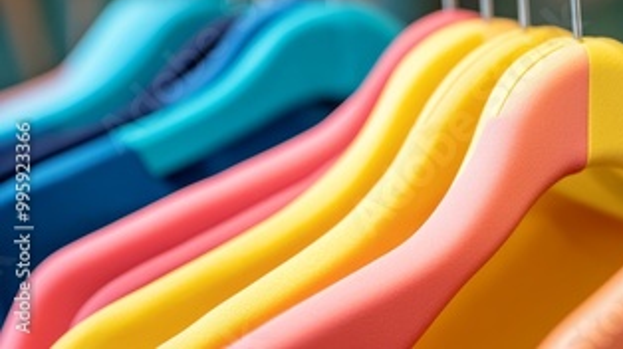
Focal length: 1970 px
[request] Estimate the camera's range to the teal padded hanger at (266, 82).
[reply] The camera is separated from the teal padded hanger at (266, 82) by 42 inches.
